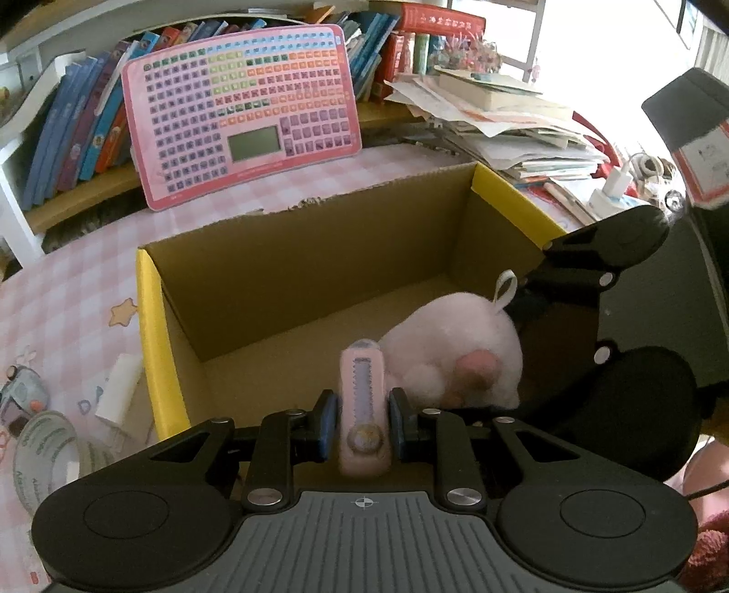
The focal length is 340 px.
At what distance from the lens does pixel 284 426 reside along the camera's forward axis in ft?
0.30

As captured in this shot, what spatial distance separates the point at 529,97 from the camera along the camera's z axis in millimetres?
416

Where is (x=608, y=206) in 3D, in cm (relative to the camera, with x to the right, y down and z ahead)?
(37.2, -16.6, 40.8)

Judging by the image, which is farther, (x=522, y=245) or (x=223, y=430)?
(x=522, y=245)

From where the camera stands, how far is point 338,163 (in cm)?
45.8

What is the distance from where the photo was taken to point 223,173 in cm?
39.3

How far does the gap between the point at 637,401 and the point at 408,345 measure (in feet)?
0.37

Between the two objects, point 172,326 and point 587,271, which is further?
point 172,326

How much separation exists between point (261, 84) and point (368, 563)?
49.4cm

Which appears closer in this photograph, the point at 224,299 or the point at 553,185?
the point at 224,299

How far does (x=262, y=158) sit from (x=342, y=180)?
0.378ft

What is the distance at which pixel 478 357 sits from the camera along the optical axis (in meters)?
0.15

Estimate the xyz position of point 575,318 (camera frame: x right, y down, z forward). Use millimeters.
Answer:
(104, 2, 147)

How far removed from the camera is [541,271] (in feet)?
0.55

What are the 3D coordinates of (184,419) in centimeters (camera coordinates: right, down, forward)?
(-7.3, 4.2, 11.8)

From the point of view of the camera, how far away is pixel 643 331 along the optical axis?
0.301ft

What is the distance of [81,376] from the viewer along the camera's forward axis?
0.22 meters

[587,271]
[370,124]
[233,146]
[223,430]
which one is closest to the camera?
[223,430]

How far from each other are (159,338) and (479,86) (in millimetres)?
522

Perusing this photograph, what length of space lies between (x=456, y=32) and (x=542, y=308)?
0.66 metres

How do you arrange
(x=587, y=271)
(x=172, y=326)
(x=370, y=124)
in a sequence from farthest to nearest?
1. (x=370, y=124)
2. (x=172, y=326)
3. (x=587, y=271)

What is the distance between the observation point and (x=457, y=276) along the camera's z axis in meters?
0.30

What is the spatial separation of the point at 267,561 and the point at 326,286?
0.22 meters
